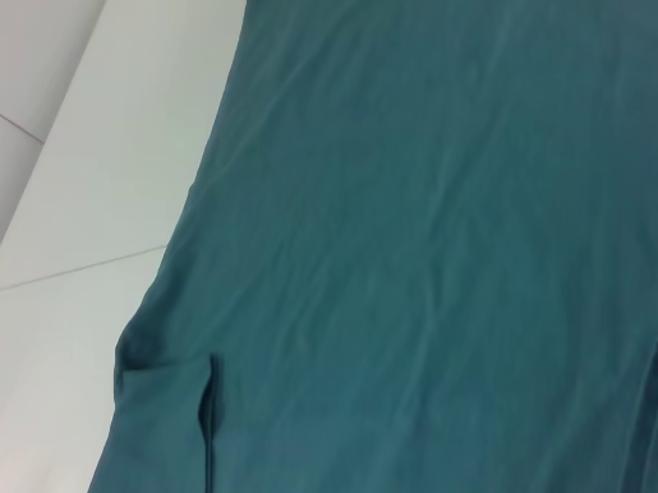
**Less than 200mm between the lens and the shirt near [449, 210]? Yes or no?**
No.

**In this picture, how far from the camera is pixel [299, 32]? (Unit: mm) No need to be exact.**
Approx. 664mm.

